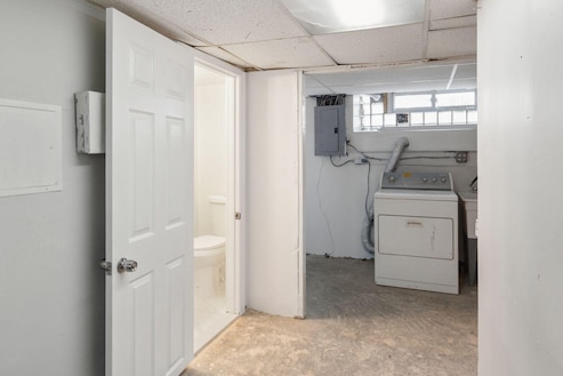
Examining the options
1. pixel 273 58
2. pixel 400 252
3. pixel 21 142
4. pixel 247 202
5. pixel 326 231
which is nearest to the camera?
pixel 21 142

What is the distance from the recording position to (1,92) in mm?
1247

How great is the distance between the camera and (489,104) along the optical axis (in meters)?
1.38

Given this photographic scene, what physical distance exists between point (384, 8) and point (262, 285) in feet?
7.19

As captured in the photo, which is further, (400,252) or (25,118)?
(400,252)

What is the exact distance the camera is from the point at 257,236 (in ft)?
9.95

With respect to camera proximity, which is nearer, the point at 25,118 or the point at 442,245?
the point at 25,118

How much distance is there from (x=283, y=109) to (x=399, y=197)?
1538mm

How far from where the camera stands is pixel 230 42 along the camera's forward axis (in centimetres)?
217

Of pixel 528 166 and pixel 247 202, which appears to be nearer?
pixel 528 166

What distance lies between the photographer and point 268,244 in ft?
9.84

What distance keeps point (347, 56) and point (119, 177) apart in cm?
171

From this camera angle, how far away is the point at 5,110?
1.25 meters

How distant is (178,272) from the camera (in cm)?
202

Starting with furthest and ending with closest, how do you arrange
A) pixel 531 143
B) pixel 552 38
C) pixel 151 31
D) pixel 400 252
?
pixel 400 252 → pixel 151 31 → pixel 531 143 → pixel 552 38

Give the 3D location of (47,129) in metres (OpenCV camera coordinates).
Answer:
(-0.91, -0.23, 1.40)

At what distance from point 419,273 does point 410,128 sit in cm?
184

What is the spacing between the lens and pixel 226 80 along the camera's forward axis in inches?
114

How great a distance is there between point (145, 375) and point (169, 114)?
130cm

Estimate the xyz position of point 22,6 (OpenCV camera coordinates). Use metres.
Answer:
(-0.94, -0.66, 1.31)

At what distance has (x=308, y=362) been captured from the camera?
2286 millimetres

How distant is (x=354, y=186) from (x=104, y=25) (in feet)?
11.5

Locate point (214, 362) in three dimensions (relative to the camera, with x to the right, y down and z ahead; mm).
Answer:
(-422, 1088, 2264)
